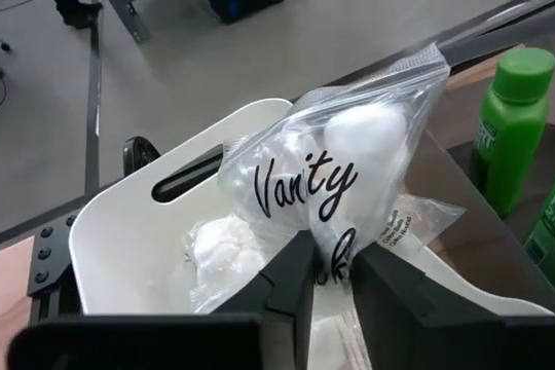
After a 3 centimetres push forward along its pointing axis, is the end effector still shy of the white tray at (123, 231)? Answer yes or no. Yes
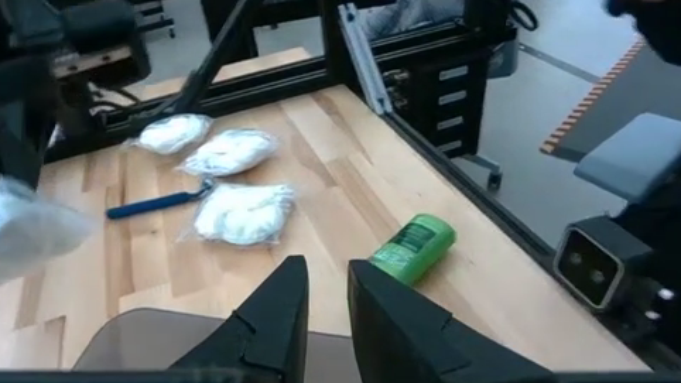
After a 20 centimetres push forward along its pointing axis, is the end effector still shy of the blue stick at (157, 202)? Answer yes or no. Yes
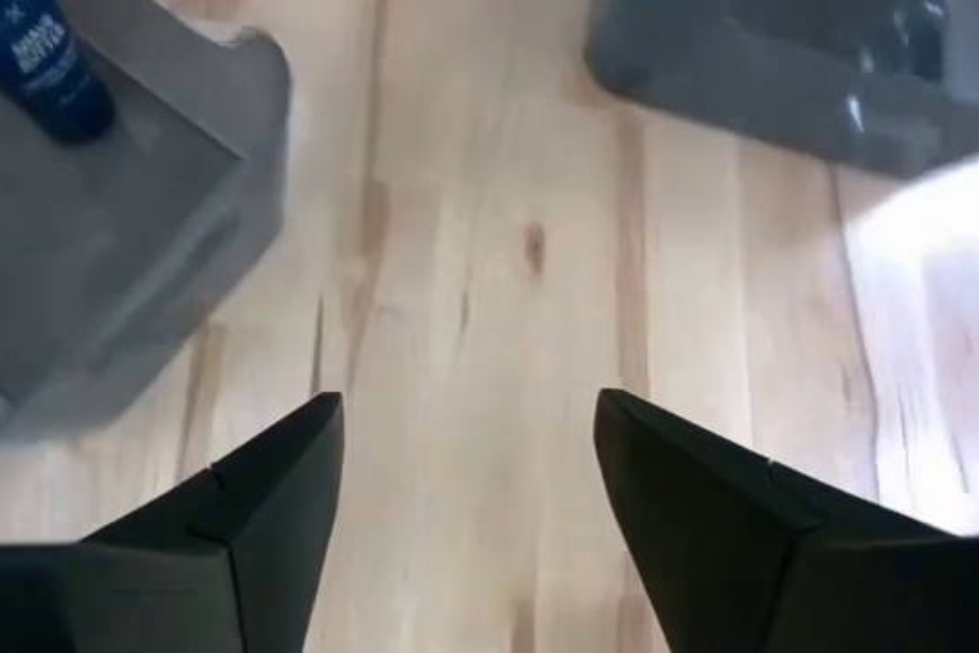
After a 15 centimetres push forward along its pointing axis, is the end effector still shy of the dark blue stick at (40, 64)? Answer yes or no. No
